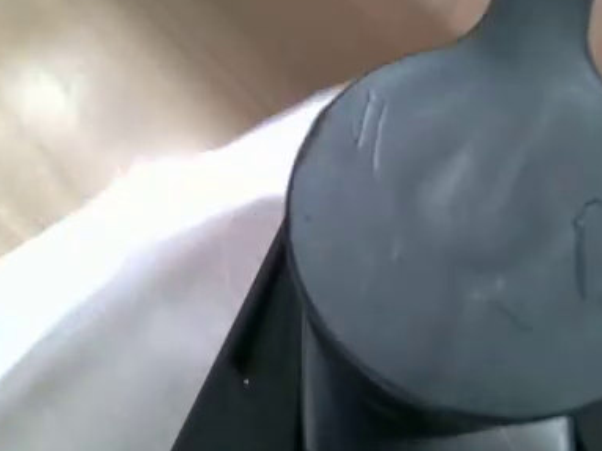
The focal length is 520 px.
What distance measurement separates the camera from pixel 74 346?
27.1 centimetres

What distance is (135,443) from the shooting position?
252mm

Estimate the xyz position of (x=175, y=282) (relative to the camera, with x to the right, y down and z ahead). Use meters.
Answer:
(-0.068, 0.031, 0.290)

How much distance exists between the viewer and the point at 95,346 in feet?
0.894

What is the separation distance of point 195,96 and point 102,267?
122mm

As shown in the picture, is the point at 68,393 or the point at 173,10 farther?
the point at 173,10

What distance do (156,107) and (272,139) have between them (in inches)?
2.90

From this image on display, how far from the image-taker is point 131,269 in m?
0.290

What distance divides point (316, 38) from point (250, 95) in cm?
6.8

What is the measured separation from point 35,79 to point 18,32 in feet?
0.122

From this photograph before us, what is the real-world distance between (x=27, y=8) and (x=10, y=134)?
3.65 inches

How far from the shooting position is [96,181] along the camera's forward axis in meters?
0.308

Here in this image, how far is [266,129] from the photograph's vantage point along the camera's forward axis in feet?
1.090

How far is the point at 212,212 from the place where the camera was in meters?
0.307

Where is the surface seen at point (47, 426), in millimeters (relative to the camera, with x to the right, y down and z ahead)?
(-121, 97, 256)

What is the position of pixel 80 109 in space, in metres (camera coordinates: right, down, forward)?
(-0.130, -0.069, 0.325)

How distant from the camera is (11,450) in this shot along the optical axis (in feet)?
0.826

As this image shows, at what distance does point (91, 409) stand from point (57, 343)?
3.8cm

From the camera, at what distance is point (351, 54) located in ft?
1.195
